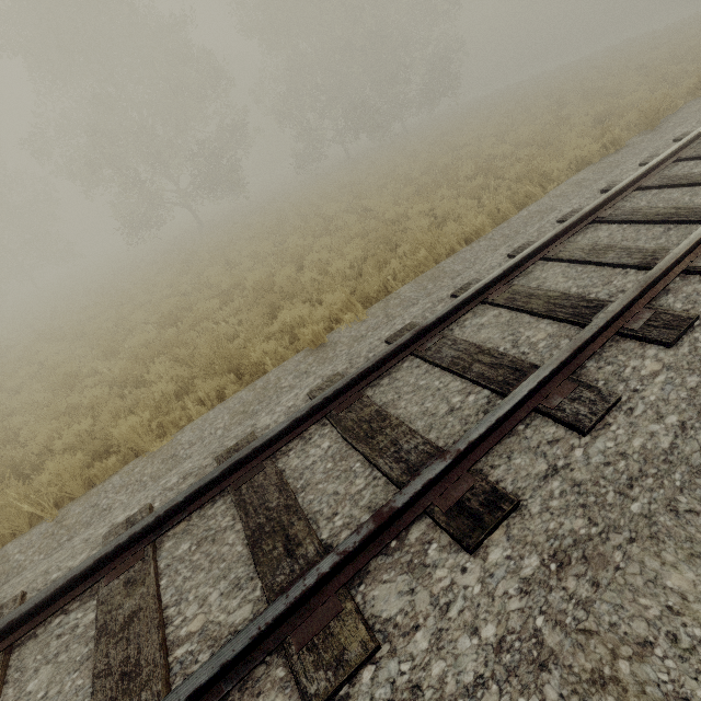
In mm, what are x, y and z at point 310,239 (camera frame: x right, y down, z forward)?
(-1357, -3774, 11898)

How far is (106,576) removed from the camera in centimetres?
302

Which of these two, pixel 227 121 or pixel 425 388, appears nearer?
pixel 425 388

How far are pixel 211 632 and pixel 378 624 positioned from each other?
3.90 ft

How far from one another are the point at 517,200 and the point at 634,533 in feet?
27.7

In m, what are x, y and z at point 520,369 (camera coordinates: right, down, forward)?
(1.60, 0.18, 3.28)

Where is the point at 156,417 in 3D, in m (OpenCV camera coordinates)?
(-3.20, 1.11, 5.78)

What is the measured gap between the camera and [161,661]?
2307 millimetres

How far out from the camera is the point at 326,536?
2.67 m

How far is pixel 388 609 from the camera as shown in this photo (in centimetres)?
214

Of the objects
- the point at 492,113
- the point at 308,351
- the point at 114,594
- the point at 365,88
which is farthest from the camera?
the point at 365,88

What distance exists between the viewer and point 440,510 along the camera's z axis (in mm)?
2459

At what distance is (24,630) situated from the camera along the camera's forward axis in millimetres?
2854

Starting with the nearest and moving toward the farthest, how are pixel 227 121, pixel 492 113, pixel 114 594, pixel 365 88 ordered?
pixel 114 594
pixel 492 113
pixel 365 88
pixel 227 121

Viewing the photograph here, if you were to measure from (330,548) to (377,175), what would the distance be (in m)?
20.1

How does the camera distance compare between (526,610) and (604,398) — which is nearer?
(526,610)

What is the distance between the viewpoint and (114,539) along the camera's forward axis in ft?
10.2

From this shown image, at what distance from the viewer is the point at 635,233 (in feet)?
15.1

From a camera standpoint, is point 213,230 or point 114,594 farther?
point 213,230

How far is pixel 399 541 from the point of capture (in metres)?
2.45
